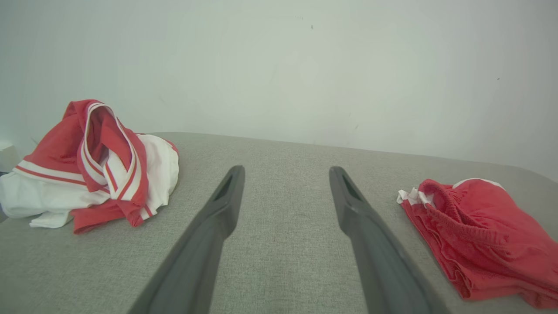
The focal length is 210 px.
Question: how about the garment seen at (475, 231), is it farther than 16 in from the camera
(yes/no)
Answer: No

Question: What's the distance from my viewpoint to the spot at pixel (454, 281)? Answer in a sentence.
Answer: From the viewpoint of this photo, the spot at pixel (454, 281) is 8.1 in away.

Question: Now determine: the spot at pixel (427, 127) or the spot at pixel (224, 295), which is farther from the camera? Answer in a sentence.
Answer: In this photo, of the spot at pixel (427, 127) and the spot at pixel (224, 295), the more distant one is the spot at pixel (427, 127).

